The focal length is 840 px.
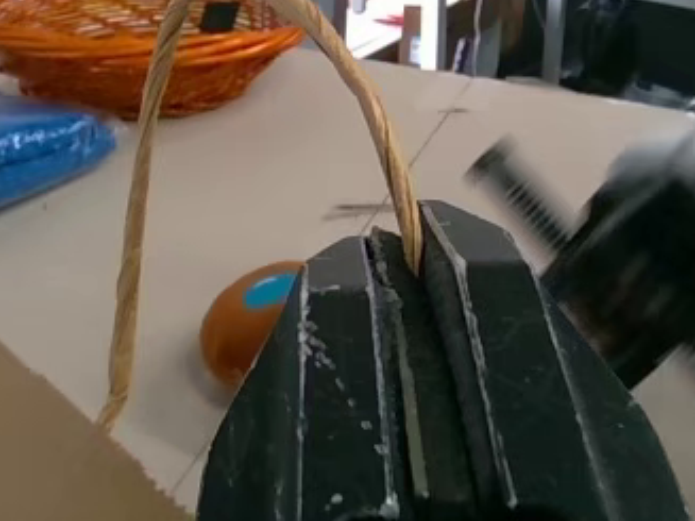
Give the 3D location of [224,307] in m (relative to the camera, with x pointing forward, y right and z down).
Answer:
(0.346, -0.051, 0.019)

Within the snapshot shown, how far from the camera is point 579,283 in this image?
0.700 ft

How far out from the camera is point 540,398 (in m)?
0.064

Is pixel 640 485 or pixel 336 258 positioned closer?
pixel 640 485

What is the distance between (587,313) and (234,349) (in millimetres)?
161

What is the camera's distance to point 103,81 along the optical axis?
55.3cm

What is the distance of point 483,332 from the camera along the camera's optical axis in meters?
0.069

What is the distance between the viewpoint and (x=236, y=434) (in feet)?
0.216

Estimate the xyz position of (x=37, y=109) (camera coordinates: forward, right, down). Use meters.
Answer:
(0.510, -0.193, -0.094)

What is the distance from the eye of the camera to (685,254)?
0.201m

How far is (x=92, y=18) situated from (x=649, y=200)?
24.02 inches

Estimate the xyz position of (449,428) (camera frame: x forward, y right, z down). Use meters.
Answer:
(0.066, 0.008, 0.013)

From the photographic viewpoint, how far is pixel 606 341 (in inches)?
8.48

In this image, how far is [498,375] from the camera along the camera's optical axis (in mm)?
66

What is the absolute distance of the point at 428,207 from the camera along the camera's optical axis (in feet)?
0.304

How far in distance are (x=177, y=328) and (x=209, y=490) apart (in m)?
0.339
